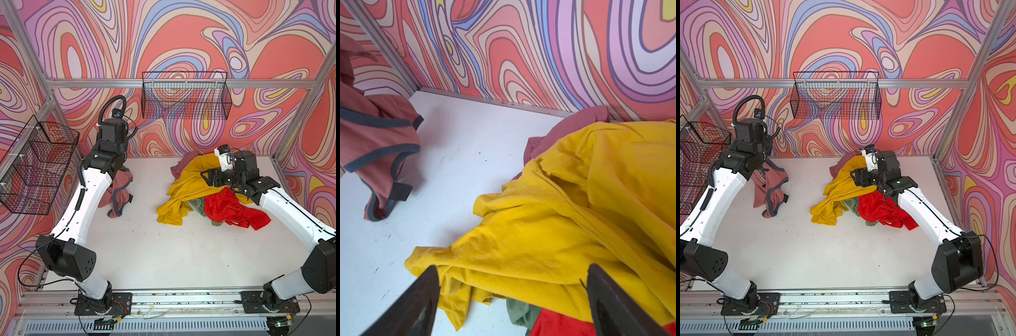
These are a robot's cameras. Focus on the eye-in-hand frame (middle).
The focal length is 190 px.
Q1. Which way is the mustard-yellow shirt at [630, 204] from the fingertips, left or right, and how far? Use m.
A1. right 0.124

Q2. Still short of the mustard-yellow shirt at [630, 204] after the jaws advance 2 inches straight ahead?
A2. Yes.

